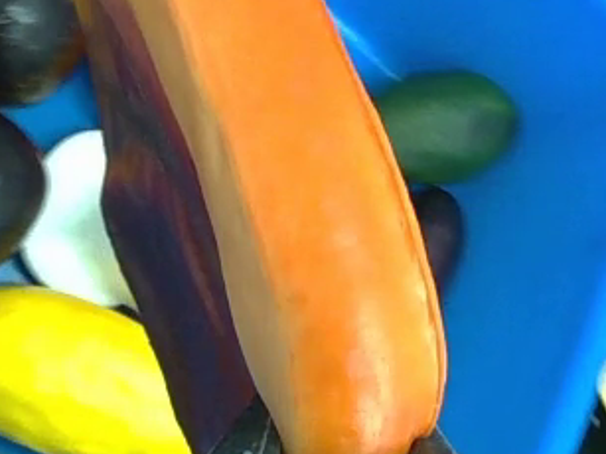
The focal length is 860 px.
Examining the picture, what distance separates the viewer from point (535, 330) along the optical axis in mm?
366

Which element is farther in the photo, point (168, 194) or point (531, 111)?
point (531, 111)

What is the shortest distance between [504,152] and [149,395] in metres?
0.22

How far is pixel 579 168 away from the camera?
401mm

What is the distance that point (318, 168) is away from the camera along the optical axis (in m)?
0.12

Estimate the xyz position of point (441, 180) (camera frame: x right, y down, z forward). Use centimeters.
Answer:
(6.8, -2.2, 41.9)

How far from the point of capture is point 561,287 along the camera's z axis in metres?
0.37

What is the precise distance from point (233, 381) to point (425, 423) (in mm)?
37

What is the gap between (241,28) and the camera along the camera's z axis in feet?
0.39

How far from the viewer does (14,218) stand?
0.31 m

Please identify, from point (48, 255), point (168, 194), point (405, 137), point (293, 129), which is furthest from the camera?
point (405, 137)

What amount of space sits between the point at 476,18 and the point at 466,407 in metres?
0.18

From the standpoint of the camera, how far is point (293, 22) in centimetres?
12.0

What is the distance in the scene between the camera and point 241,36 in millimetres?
119

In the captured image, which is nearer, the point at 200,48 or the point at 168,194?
the point at 200,48

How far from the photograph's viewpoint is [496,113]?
1.365ft

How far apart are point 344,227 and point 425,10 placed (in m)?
0.32

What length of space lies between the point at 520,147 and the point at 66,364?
0.25 metres

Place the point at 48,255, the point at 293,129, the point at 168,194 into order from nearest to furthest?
the point at 293,129 < the point at 168,194 < the point at 48,255

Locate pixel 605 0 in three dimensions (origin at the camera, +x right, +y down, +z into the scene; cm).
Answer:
(12.9, -9.5, 36.5)

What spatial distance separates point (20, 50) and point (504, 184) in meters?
0.24

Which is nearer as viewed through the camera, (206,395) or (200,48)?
(200,48)

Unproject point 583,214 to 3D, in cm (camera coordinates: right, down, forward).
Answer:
(12.8, -0.6, 38.4)
